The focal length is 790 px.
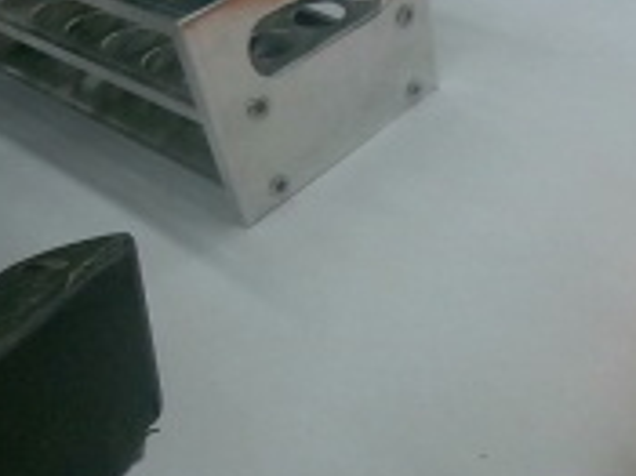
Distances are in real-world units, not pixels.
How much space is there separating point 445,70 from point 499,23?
0.146 ft

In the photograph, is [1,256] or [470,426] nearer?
[470,426]

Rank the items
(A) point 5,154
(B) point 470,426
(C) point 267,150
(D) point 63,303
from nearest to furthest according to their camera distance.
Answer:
(D) point 63,303
(B) point 470,426
(C) point 267,150
(A) point 5,154

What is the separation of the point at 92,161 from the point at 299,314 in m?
0.124

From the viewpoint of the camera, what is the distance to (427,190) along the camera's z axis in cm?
27.0

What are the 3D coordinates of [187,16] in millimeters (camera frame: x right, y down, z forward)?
(-34, -60, 229)

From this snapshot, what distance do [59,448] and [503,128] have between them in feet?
0.782

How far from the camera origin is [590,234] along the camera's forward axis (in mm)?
237

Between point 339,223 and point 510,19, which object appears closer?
point 339,223

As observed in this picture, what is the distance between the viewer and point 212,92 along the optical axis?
0.244m

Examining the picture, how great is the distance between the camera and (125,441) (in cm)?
8.5

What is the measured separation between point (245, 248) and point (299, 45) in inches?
2.68

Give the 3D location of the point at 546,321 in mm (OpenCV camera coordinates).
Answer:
(64, 24, 215)

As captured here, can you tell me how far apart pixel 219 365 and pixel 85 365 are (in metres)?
0.153

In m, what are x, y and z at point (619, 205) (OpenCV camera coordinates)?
(0.098, -0.011, 0.245)

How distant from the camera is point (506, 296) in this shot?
22.6 centimetres

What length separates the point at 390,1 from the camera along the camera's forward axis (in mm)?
279

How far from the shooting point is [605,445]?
0.182 meters

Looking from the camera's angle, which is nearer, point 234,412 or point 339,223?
point 234,412

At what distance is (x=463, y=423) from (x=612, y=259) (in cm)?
7.3

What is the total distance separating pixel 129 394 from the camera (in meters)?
0.086

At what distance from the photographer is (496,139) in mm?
284

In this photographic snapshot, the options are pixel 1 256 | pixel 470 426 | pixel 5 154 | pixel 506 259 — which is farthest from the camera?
pixel 5 154
